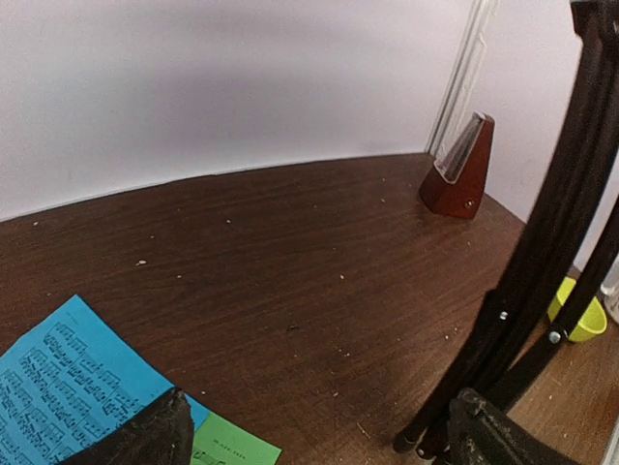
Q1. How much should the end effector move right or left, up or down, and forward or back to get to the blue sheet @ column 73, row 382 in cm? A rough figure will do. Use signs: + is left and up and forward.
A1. 23, -13, 9

